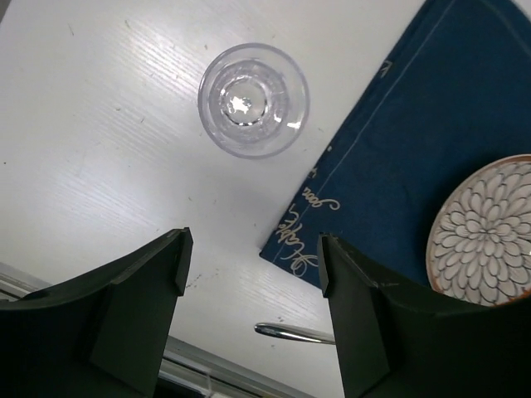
Please say whether the plate at (478,253) lies to the right of the robot's hand. (Y/N)
Answer: Y
is the placemat at (443,111) left of the jaws
(Y/N)
Answer: N
